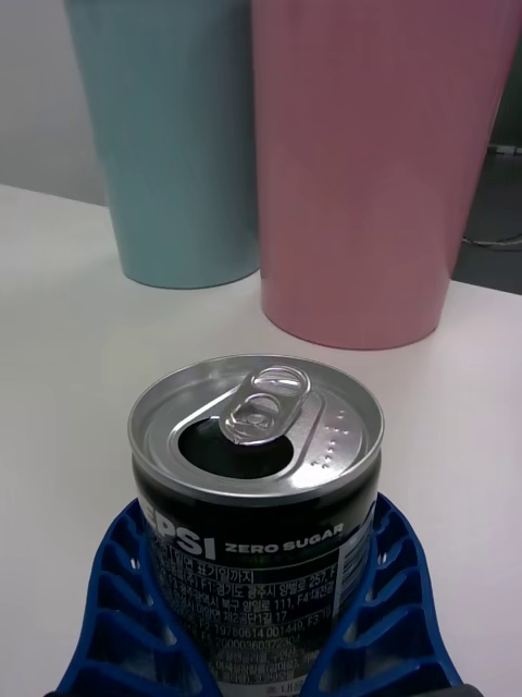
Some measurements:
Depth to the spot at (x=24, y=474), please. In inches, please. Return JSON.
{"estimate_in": 8.6}
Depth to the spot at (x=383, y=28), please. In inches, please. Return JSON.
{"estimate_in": 7.9}
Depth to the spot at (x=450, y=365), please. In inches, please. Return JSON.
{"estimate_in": 11.5}
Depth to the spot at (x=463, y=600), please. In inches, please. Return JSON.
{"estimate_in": 6.4}
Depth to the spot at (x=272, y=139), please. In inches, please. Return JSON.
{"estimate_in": 10.3}
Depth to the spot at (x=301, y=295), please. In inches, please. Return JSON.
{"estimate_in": 11.9}
